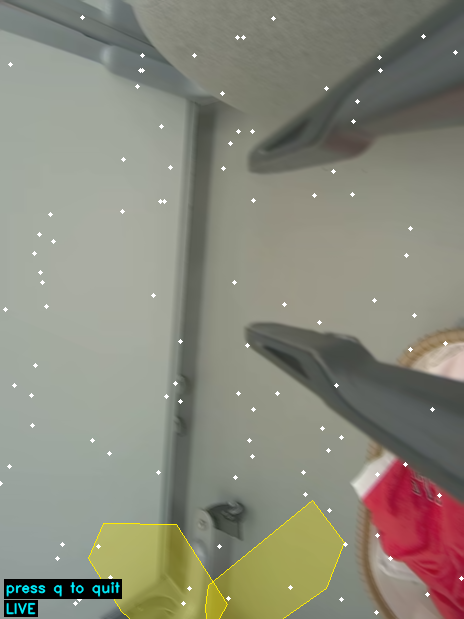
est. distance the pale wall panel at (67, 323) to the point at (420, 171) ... 51.5 centimetres
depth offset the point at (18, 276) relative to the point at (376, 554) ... 10.7 centimetres
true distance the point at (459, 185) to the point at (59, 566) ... 79.8 centimetres
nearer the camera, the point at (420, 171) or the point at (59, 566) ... the point at (420, 171)
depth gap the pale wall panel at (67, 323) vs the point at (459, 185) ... 14.7 centimetres
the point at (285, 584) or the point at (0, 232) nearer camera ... the point at (0, 232)
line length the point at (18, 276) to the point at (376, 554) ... 51.6 centimetres
